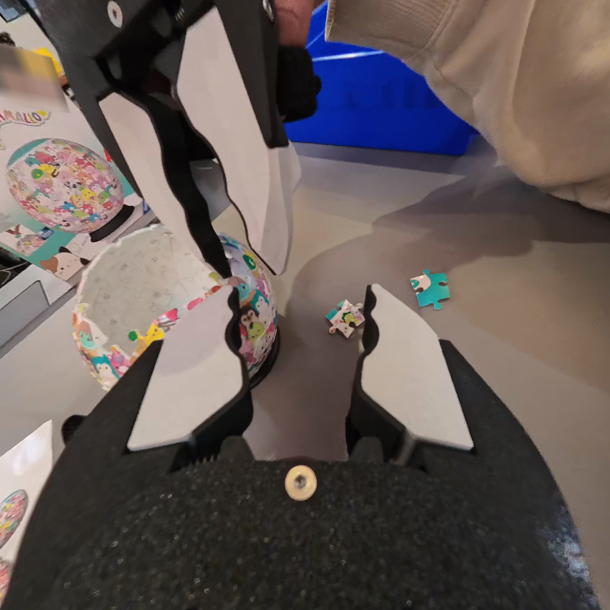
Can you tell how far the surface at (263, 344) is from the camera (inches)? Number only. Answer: 6.7
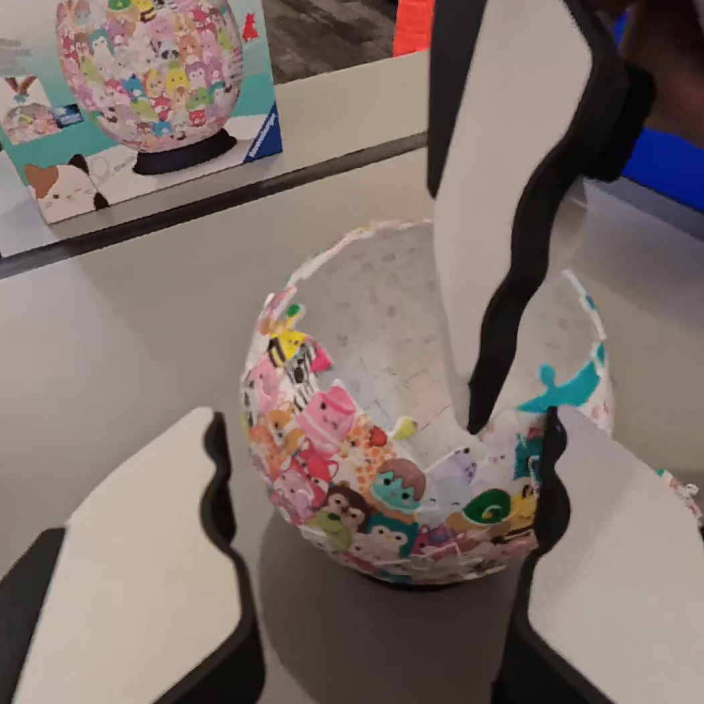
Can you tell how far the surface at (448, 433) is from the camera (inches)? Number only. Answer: 5.3
